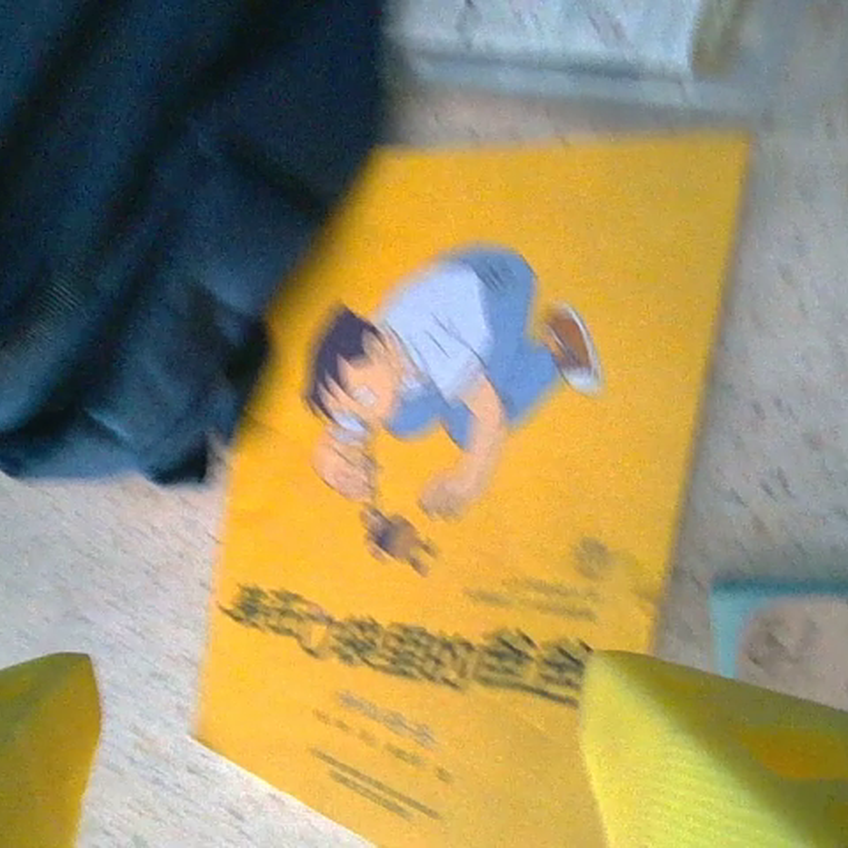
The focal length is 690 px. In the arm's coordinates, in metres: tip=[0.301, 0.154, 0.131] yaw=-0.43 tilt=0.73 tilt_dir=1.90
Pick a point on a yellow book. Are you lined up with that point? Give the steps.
Yellow book: at (537, 513)
Going straight down, the gripper lands at: (547, 574)
Offset right in the picture ≈ -0.002 m
Offset up in the picture ≈ 0.016 m
Picture right, in the arm's axes = (cos(yaw), sin(yaw)) = (cos(-0.43), sin(-0.43)) = (0.909, -0.417)
Picture up, in the arm's axes = (-sin(yaw), cos(yaw)) = (0.417, 0.909)
Move = offset right × picture right + offset up × picture up = -0.002 × (0.909, -0.417) + 0.016 × (0.417, 0.909) = (0.005, 0.015) m
Target = tip + move = (0.301, 0.154) + (0.005, 0.015) = (0.306, 0.169) m
Length of the move = √(0.005² + 0.015²) = 0.016 m
Lined up (within 0.02 m)? 0.016 < 0.02, so yes
